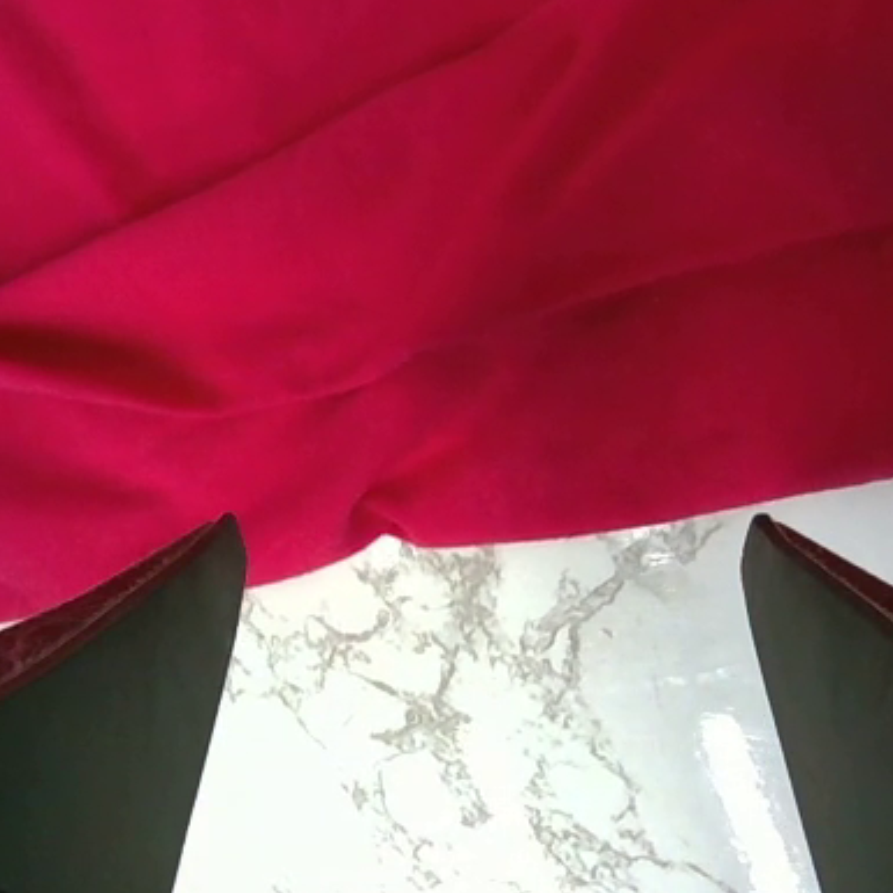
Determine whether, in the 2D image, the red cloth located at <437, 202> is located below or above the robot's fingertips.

above

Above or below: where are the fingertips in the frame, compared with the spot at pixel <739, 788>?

above

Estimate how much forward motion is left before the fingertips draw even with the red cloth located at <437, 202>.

6.3 cm

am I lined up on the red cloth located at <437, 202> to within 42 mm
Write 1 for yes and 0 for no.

1

